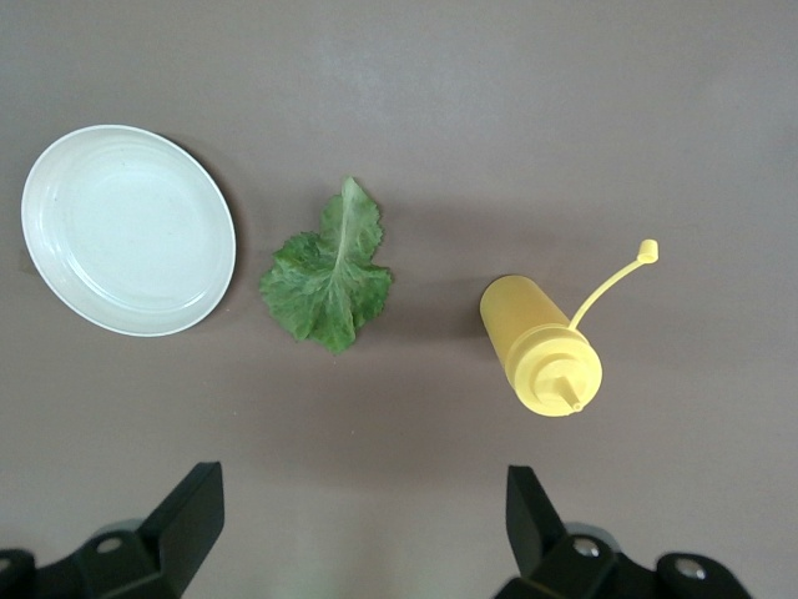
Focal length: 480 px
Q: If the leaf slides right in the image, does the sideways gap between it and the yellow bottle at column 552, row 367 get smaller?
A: yes
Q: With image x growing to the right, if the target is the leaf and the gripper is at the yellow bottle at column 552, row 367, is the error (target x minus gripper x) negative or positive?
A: negative
